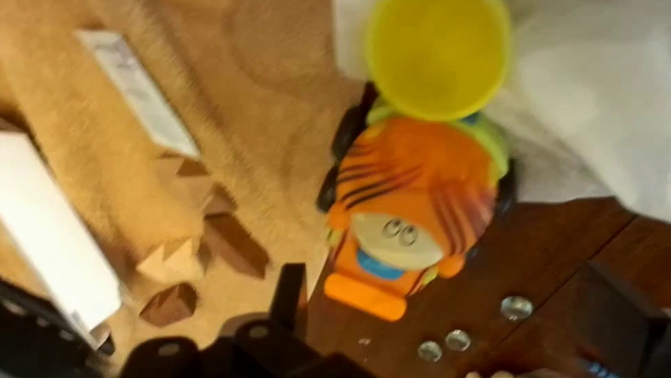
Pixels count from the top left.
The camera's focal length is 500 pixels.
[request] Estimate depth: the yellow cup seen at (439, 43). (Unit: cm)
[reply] 22.0 cm
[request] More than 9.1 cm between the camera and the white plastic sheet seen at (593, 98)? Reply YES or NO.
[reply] YES
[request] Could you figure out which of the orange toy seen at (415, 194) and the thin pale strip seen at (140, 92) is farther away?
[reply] The thin pale strip
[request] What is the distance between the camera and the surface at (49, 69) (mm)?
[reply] 333 mm
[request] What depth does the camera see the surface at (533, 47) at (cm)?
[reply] 21.2 cm
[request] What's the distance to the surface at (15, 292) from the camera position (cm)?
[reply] 64.7 cm
